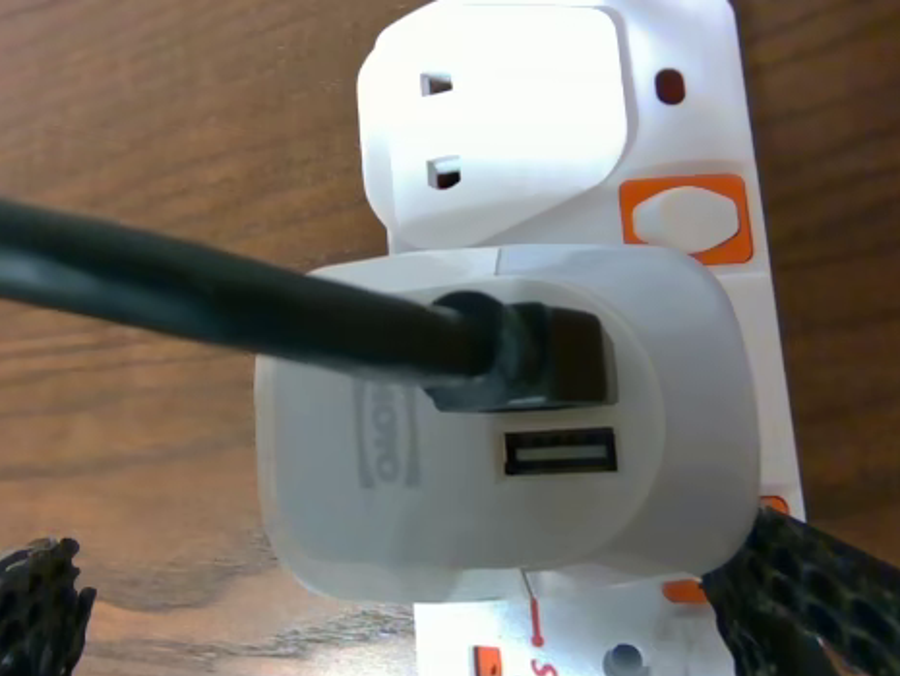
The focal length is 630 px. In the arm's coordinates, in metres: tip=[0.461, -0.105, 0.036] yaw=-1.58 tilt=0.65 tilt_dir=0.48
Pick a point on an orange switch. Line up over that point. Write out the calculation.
Orange switch: pixel (488, 657)
Where the gripper would land: (362, 576)
Gap right in the image ≈ 0.015 m
Gap up in the image ≈ -0.018 m
Image right, in the arm's axes = (cos(yaw), sin(yaw)) = (cos(-1.58), sin(-1.58)) = (-0.009, -1.000)
Image up, in the arm's axes = (-sin(yaw), cos(yaw)) = (1.000, -0.009)
Move = gap right * image right + gap up * image up = 0.015 * (-0.009, -1.000) + (-0.018) * (1.000, -0.009) = (-0.018, -0.015) m
New position = tip + move = (0.461, -0.105) + (-0.018, -0.015) = (0.443, -0.120) m
Length of the move = sqrt((-0.018)^2 + (-0.015)^2) = 0.023 m
Lined up before the move (within 0.02 m)? 0.023 >= 0.02, so no
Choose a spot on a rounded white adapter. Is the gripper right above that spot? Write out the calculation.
Rounded white adapter: pixel (422, 500)
Where the gripper would land: (362, 576)
Gap right in the image ≈ 0.013 m
Gap up in the image ≈ 0.013 m
Image right, in the arm's axes = (cos(yaw), sin(yaw)) = (cos(-1.58), sin(-1.58)) = (-0.009, -1.000)
Image up, in the arm's axes = (-sin(yaw), cos(yaw)) = (1.000, -0.009)
Move = gap right * image right + gap up * image up = 0.013 * (-0.009, -1.000) + 0.013 * (1.000, -0.009) = (0.013, -0.013) m
New position = tip + move = (0.461, -0.105) + (0.013, -0.013) = (0.474, -0.118) m
Length of the move = sqrt(0.013^2 + (-0.013)^2) = 0.018 m
Lined up (within 0.02 m)? 0.018 < 0.02, so yes
